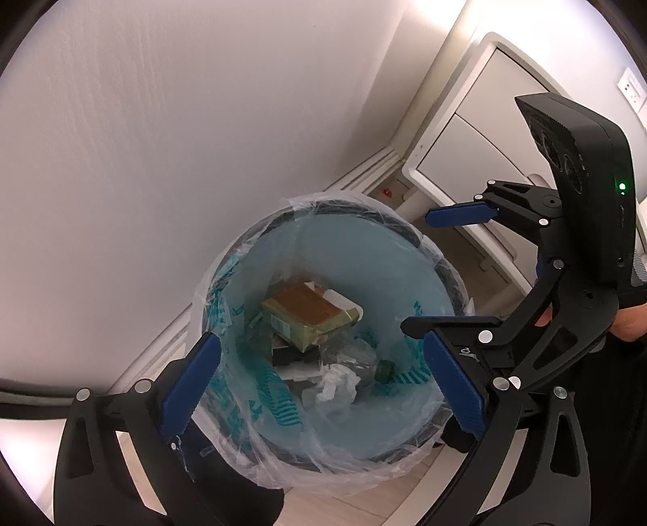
Find the gold-brown carton. Give the pixel, then the depth in mm.
x=311, y=313, 296mm
Measure the straight-line distance from pixel x=186, y=213 to pixel x=281, y=451.
~216mm
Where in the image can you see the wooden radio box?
I can't see the wooden radio box here.
Locate a white panelled cabinet and estimate the distance from the camera (mm).
x=464, y=161, 269mm
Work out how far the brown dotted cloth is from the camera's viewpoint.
I can't find the brown dotted cloth in this picture.
Pixel x=239, y=61 — depth?
~120mm
farther from camera: the round trash bin located at x=420, y=242 or pixel x=299, y=285?
pixel x=299, y=285
